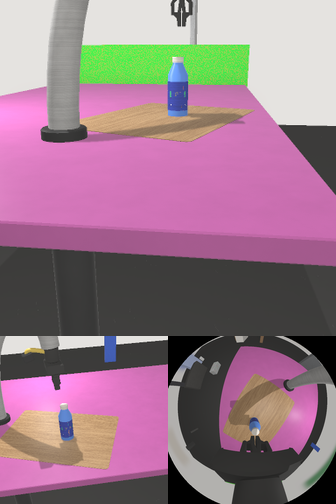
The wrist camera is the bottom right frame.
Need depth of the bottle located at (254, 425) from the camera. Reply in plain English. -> Roughly 22.8cm from the viewpoint.
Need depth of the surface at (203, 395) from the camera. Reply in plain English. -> Roughly 103.2cm from the viewpoint.
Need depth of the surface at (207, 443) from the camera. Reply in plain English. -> Roughly 141.9cm from the viewpoint.
